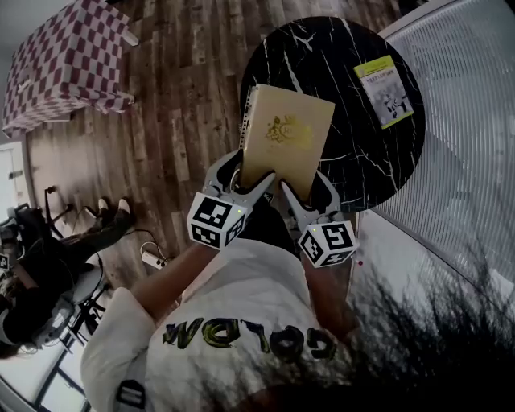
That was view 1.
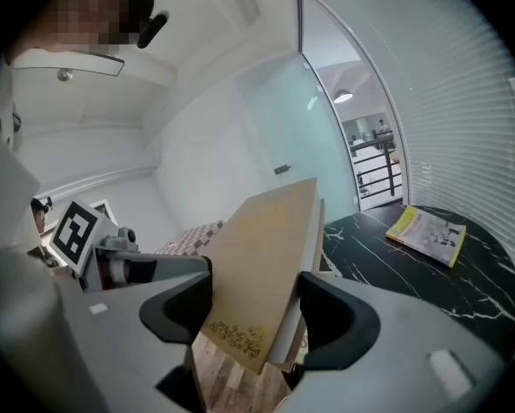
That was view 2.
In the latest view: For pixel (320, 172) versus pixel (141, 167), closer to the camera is pixel (320, 172).
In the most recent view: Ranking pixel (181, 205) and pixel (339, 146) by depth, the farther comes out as pixel (181, 205).
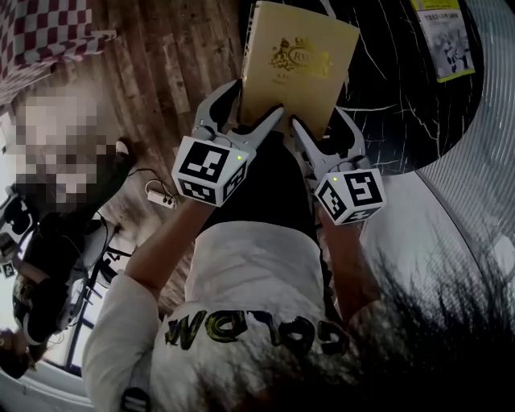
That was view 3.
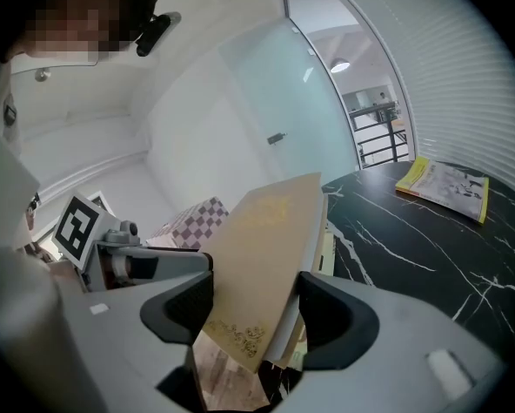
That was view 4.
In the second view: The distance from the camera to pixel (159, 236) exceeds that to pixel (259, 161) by 0.43 m.
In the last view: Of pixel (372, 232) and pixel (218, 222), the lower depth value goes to pixel (372, 232).
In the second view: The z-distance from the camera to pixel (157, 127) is 1.78 m.
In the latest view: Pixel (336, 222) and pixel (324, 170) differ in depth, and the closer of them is pixel (336, 222).
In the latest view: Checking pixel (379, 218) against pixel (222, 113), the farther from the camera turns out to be pixel (222, 113).
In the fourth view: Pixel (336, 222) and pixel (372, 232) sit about 0.10 m from each other.
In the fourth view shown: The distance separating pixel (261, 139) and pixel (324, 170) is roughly 0.79 m.
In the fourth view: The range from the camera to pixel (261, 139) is 1.39 m.
